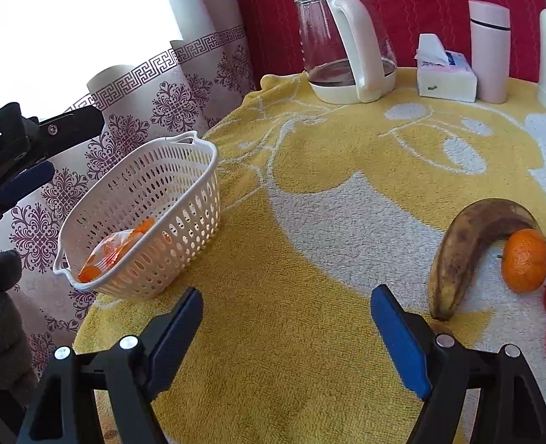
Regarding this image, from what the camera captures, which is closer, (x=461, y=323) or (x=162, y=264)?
(x=461, y=323)

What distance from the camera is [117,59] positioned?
0.438 metres

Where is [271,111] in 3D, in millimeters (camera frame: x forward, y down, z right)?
(401, -183, -3)

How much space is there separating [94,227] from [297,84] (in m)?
0.393

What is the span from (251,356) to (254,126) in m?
0.334

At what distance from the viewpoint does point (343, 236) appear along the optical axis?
19.2 cm

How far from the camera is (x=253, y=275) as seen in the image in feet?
0.636

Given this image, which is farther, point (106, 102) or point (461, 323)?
point (106, 102)

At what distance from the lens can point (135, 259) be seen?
151 mm

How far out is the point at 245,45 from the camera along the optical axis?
2.522 feet

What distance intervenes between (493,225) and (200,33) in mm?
787

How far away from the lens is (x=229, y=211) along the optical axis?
25.2cm

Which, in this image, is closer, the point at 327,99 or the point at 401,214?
the point at 401,214

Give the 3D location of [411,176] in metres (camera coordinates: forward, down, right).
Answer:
(0.209, -0.042, 0.127)

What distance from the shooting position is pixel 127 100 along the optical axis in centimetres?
50.2

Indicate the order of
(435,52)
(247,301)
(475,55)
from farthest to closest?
1. (435,52)
2. (475,55)
3. (247,301)

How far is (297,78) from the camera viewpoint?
16.23 inches

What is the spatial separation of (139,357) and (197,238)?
0.481 feet

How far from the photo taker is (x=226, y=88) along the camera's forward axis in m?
0.700

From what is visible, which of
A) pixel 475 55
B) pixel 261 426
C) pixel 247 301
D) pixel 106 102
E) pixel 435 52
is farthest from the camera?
pixel 106 102

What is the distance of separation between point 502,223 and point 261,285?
0.592ft

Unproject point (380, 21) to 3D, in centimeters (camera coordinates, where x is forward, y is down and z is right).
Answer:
(29.6, -32.4, 16.8)

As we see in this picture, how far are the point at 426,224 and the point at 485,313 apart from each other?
83 mm
